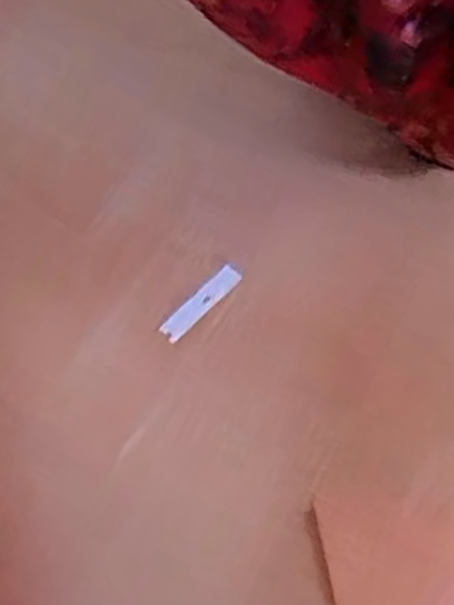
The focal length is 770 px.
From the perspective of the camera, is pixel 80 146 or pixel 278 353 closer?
pixel 278 353

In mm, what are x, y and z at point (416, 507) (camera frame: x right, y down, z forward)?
(98, 105, 390)

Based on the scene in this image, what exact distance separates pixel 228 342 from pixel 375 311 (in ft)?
0.30

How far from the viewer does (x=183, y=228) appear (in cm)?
47.8

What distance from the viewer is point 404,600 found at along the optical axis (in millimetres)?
361

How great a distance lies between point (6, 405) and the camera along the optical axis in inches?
15.91

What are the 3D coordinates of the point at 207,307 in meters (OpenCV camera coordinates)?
(-0.011, 0.003, 0.448)

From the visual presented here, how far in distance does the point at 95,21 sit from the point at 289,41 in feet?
0.76

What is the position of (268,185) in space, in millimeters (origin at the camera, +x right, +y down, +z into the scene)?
(27, -76, 514)

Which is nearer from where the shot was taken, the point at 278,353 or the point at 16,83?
the point at 278,353

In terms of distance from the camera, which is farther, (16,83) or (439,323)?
(16,83)

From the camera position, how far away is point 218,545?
1.229 ft

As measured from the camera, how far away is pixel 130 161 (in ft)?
1.64

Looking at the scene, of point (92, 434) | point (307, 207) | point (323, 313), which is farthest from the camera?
point (307, 207)

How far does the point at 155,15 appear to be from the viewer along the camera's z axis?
56.5 cm

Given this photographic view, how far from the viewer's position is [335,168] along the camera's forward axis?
527 millimetres

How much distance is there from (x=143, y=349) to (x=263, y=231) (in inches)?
4.37

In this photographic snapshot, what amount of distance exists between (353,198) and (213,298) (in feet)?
0.42

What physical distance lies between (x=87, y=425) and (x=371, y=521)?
6.16 inches

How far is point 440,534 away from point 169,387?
16.1cm

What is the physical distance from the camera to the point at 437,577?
367mm

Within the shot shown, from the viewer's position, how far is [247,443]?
407mm

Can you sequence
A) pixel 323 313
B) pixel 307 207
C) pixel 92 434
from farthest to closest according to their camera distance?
1. pixel 307 207
2. pixel 323 313
3. pixel 92 434
